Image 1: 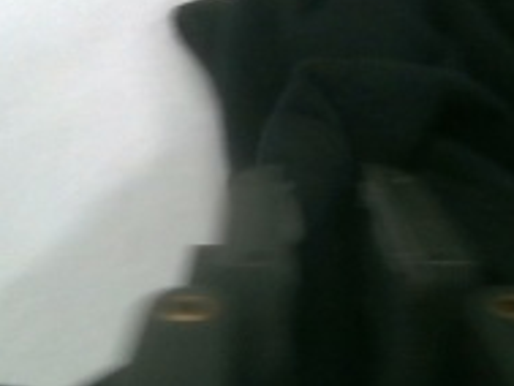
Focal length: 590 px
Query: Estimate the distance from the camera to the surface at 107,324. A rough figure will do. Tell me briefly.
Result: 127 mm, roughly.
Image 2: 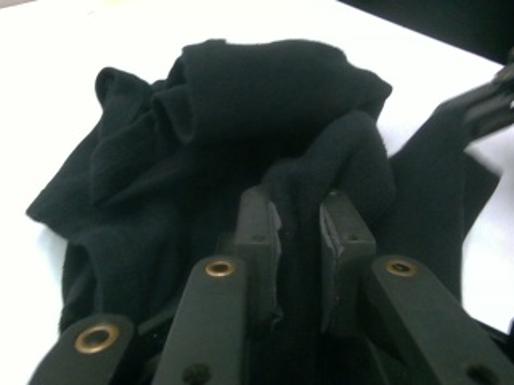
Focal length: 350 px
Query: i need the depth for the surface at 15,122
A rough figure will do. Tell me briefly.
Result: 243 mm, roughly.
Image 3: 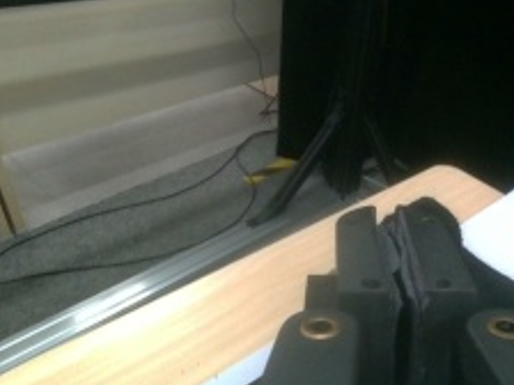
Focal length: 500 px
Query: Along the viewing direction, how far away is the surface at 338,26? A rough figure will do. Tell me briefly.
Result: Depth: 1361 mm.
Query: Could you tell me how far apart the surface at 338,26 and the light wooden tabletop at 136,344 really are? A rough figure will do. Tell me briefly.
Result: 1176 mm
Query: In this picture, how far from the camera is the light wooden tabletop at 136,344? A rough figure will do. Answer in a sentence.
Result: It's roughly 379 mm from the lens.
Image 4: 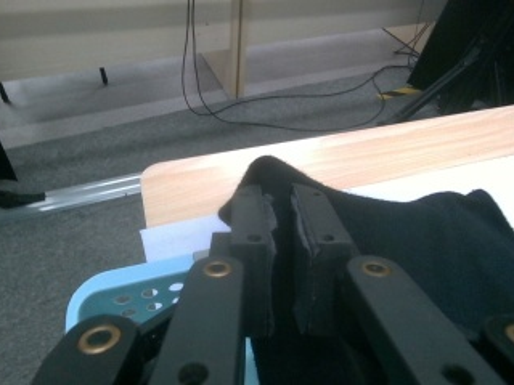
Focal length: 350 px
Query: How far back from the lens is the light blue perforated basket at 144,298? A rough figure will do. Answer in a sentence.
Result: Its depth is about 190 mm.
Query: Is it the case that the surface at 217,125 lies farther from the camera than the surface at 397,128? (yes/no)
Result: yes
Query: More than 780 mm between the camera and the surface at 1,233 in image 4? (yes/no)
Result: yes
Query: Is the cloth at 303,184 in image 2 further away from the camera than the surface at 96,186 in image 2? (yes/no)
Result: no
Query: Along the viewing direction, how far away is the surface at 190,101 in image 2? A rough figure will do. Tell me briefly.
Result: About 131 mm.
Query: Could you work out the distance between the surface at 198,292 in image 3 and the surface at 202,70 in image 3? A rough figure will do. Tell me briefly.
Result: approx 1270 mm
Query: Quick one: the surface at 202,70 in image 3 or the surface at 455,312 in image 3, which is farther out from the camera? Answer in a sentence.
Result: The more distant is the surface at 202,70 in image 3.
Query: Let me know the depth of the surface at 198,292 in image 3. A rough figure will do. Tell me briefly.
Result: Approximately 422 mm.
